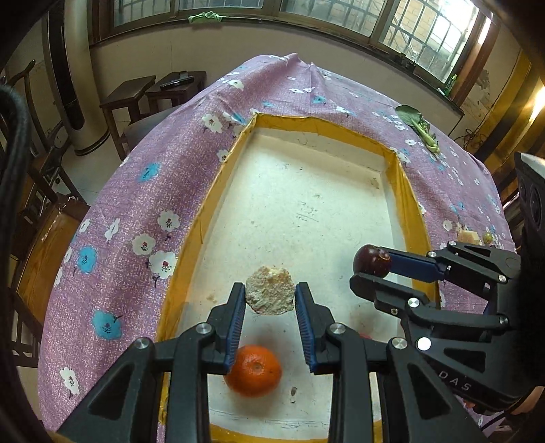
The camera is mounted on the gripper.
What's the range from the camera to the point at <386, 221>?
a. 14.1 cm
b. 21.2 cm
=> b
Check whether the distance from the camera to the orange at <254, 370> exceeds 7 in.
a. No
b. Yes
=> a
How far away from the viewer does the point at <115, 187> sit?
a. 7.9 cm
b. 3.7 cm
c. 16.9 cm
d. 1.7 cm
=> c
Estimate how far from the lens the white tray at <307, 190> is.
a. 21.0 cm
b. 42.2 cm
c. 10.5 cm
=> a
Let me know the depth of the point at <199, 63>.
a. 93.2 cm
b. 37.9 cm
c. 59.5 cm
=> a
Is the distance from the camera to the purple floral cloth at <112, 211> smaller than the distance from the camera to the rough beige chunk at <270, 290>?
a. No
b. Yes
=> a
